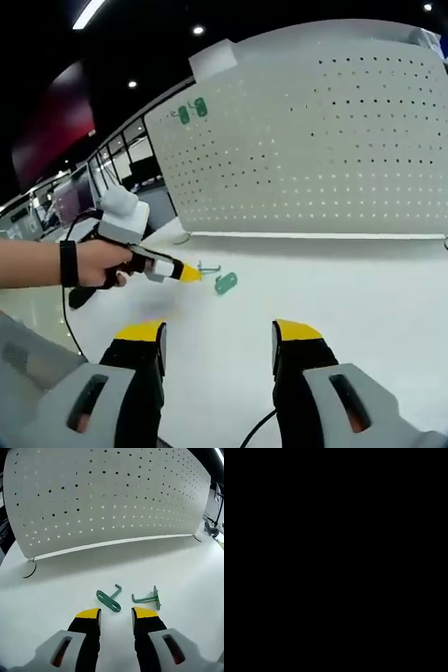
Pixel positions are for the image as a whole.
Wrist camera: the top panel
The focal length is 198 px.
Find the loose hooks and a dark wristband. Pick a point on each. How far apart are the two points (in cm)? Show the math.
Loose hooks: at (226, 282), depth ≈ 31.7 cm
Dark wristband: at (68, 264), depth ≈ 18.7 cm
Gap in the image plane ≈ 20.0 cm
Depth gap = 31.7 − 18.7 = 13.0 cm
Straight-line distance = √(gap in the image plane² + depth gap²) = √(20.0² + 13.0²) = 23.9 cm
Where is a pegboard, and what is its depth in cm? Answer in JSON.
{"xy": [337, 149], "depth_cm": 27.1}
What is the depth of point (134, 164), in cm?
270.0
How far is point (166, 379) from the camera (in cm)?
18.8
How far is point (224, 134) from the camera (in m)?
0.368
